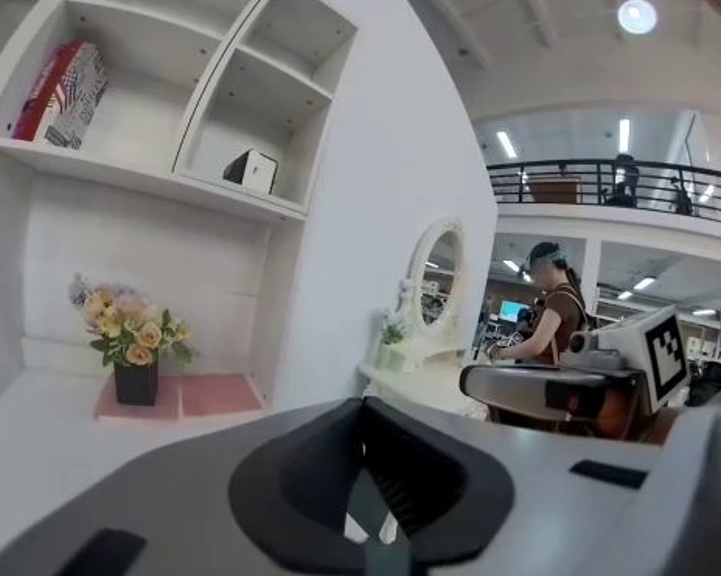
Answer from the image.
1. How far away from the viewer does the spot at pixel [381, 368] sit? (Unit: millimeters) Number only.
1074
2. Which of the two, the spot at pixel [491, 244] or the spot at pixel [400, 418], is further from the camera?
spot at pixel [491, 244]
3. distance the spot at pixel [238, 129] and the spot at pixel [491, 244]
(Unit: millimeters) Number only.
2116
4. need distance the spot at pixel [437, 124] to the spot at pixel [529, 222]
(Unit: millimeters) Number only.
3216
